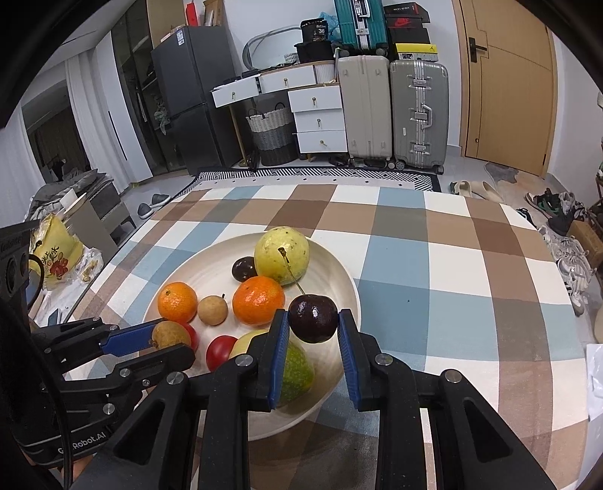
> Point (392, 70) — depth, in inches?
39.9
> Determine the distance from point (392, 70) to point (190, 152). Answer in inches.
80.5
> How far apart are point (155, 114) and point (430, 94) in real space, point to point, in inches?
112.3
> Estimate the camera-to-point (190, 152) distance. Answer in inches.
79.0
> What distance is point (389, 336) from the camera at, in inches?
7.3
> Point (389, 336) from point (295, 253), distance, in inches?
4.4
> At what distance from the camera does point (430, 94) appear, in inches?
40.7
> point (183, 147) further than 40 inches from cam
yes
